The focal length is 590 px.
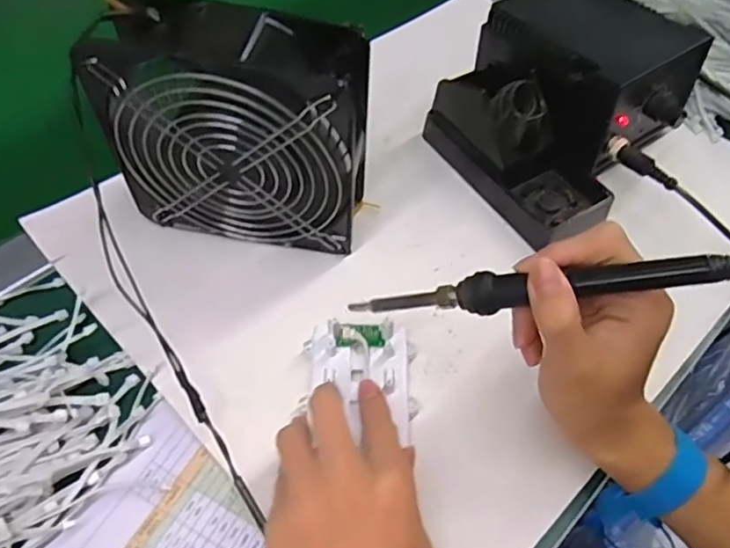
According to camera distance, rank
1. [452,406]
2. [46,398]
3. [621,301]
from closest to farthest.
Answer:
[621,301] < [46,398] < [452,406]

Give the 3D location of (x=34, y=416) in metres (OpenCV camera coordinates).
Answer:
(-0.178, 0.078, 0.331)

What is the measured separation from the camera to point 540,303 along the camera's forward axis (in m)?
0.271

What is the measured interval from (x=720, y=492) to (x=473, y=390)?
145 mm

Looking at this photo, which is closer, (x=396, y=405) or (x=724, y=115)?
(x=396, y=405)

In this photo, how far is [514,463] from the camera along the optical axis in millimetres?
359

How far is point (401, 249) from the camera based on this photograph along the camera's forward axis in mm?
428

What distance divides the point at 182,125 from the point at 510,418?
0.262m

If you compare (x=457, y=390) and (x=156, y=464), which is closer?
(x=156, y=464)

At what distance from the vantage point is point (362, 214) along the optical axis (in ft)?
1.453

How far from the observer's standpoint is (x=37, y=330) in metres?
0.379

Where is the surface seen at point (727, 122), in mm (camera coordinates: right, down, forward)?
(318, -132, 504)

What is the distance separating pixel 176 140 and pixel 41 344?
149mm

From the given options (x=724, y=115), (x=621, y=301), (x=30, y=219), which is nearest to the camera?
(x=621, y=301)

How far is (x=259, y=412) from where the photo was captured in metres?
0.349

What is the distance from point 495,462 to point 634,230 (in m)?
0.229

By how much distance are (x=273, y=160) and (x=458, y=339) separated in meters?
0.164

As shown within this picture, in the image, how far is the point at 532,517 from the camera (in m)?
0.348

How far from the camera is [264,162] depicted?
1.169 feet

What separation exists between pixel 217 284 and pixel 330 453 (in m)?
0.175

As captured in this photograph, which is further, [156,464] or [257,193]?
[257,193]

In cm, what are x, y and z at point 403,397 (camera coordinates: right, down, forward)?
(2.3, 7.4, 35.2)

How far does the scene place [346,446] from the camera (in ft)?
0.933
